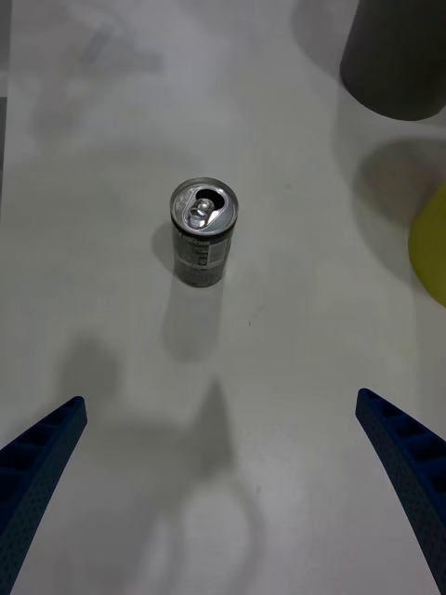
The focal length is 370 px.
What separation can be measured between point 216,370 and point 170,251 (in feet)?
0.411

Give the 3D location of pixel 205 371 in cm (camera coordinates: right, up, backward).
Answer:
(-1.2, -6.2, -32.1)

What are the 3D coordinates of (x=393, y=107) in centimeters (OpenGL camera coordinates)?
(21.6, 24.0, -44.8)

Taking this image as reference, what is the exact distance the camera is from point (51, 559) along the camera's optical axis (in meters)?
0.258

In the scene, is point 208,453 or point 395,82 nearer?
point 208,453

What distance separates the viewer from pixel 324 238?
0.387 m

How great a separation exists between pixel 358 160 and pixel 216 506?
1.298 ft

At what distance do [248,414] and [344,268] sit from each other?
0.179m

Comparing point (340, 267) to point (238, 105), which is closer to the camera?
point (340, 267)

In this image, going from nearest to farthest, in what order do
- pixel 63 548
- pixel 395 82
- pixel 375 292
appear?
pixel 63 548
pixel 375 292
pixel 395 82

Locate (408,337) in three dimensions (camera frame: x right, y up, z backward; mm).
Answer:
(186, -37, -356)

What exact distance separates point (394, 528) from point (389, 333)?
168 millimetres

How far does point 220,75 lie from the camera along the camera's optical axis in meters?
0.459

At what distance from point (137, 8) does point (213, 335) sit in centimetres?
46.5

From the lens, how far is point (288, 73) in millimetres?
473

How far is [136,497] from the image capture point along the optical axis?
0.278 metres

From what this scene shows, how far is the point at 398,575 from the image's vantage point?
0.928ft

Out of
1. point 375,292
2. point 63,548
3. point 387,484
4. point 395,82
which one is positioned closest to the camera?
point 63,548

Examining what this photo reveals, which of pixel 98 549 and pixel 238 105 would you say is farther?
pixel 238 105

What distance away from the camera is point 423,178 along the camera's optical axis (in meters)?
0.429

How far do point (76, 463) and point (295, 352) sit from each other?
206 millimetres

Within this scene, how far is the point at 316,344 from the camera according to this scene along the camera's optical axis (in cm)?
34.4

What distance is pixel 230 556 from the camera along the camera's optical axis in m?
0.272
